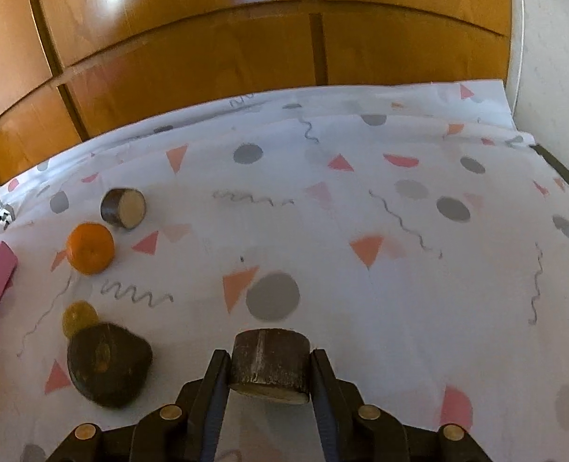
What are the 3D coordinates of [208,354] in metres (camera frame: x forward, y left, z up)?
(0.137, 0.040, -0.064)

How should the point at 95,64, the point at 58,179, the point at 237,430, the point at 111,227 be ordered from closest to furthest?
the point at 237,430 → the point at 111,227 → the point at 95,64 → the point at 58,179

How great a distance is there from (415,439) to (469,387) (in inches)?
3.01

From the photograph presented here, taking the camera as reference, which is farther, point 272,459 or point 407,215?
point 407,215

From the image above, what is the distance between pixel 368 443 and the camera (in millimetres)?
58

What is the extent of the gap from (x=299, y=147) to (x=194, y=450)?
0.271m

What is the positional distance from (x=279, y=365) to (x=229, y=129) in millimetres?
315

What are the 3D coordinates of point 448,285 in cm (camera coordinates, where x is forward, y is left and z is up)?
(15.5, -10.1, -2.9)

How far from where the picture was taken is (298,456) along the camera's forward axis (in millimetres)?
95

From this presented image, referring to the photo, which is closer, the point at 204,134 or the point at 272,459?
the point at 272,459

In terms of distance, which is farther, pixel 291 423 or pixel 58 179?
pixel 58 179

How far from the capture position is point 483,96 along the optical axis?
1.096 ft

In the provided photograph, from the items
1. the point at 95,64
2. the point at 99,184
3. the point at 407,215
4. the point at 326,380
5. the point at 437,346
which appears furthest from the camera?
the point at 95,64

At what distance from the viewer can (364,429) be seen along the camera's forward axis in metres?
0.061

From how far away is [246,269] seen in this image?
179mm

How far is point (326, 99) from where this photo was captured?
1.236 feet

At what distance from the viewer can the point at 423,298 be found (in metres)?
0.150

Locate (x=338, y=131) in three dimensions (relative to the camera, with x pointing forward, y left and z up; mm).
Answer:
(281, -55, 103)

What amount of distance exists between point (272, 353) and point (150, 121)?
401 mm

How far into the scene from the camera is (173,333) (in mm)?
149

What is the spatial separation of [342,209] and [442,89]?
1.033 ft

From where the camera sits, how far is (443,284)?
15.6 centimetres

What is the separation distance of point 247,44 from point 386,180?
0.281 metres
